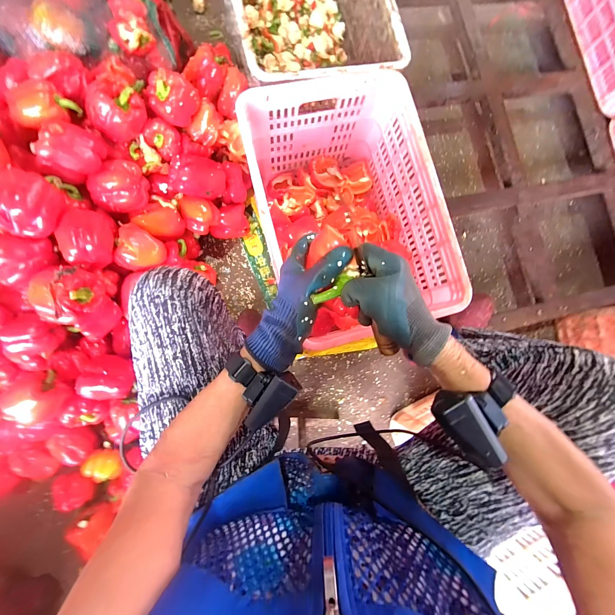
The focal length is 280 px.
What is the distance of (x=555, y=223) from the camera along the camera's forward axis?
88.3cm

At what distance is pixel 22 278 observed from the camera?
485 millimetres

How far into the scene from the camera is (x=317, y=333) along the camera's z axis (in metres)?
0.644

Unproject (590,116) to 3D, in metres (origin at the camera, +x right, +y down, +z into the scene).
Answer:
(0.873, -0.587, 0.850)

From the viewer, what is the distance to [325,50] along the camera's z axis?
79.5cm

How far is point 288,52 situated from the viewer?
794 mm

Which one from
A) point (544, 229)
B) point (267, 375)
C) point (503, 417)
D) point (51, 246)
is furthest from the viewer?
point (544, 229)

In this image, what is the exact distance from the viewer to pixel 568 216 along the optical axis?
0.960 m

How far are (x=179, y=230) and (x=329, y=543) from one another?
0.641m

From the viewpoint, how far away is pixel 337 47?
2.727 feet

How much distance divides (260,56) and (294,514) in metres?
1.067

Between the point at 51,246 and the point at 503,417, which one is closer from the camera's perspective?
the point at 503,417

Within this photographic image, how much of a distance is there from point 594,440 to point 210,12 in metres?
1.361

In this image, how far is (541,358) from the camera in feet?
1.098

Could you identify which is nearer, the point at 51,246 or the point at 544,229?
the point at 51,246

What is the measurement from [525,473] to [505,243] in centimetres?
84.4

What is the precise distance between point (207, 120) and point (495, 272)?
36.00 inches

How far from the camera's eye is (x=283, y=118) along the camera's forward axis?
61.1 centimetres

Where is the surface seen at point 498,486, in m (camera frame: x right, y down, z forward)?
(0.211, 0.198, 0.304)

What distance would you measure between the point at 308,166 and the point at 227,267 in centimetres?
36.3

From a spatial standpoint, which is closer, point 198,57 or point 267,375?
point 267,375

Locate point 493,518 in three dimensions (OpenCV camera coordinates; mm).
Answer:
(210, 238, 311)

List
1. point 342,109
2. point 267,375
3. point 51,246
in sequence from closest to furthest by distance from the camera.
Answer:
point 267,375 < point 51,246 < point 342,109
